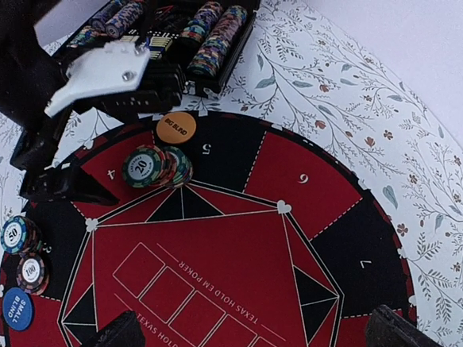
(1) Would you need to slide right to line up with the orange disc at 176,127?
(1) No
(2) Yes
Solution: 1
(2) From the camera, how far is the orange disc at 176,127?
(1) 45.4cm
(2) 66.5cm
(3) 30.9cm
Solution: 3
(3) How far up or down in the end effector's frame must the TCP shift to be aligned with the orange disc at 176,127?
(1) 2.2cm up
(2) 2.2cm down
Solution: 1
